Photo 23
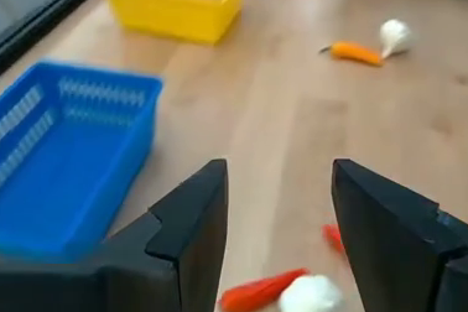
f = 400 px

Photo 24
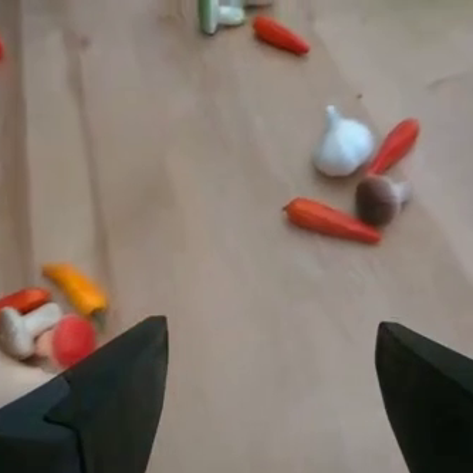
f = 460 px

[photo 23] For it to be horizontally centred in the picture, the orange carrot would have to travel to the left.
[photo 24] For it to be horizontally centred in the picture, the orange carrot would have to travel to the left.
